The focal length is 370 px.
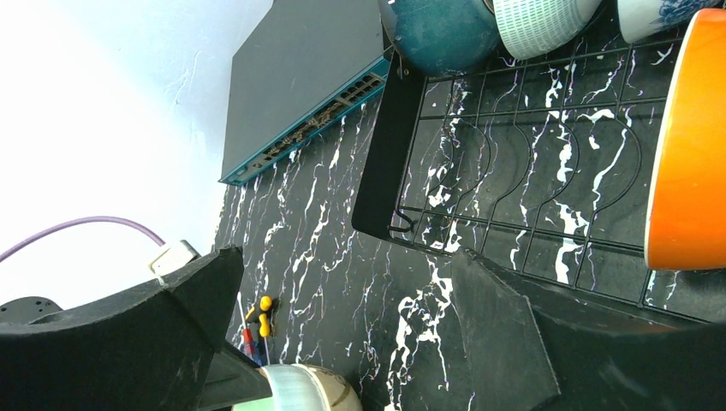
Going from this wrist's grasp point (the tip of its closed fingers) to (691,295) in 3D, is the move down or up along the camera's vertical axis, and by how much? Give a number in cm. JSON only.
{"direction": "down", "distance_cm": 3.2}

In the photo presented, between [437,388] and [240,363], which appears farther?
[240,363]

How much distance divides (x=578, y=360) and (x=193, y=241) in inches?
33.48

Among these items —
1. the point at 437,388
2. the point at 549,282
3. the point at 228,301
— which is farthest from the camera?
the point at 437,388

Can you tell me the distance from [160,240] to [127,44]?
0.377m

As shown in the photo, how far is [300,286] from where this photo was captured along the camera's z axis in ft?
1.685

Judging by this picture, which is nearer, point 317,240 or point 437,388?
point 437,388

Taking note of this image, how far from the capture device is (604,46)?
27.2cm

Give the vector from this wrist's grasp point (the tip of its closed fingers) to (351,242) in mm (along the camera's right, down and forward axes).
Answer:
(-7, 23, 301)

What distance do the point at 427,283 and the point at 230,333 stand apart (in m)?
0.451

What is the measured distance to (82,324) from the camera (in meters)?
0.070

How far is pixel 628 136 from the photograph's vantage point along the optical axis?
249mm

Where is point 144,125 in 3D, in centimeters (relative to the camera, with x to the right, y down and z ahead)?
(-42.8, -16.3, 71.8)

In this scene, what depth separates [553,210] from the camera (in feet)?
0.910

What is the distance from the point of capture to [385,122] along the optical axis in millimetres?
342

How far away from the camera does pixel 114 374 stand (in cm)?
7.3

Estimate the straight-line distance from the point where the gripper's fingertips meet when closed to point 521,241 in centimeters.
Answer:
19.5

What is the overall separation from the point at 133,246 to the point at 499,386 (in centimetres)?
81.0

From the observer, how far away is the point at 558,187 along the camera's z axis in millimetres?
278

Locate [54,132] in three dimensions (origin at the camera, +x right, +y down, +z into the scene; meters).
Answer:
(-0.536, -0.133, 0.636)

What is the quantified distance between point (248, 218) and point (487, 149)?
0.486 meters

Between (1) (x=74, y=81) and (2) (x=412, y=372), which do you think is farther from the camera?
(1) (x=74, y=81)

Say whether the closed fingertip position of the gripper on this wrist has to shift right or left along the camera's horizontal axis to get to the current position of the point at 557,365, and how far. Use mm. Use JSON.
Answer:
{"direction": "right", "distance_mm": 44}

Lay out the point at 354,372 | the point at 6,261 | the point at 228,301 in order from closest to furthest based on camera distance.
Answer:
1. the point at 228,301
2. the point at 354,372
3. the point at 6,261

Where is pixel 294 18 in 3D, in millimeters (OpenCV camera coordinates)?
(-112, -307, 593)

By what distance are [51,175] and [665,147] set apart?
0.832 meters

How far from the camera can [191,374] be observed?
0.105 meters
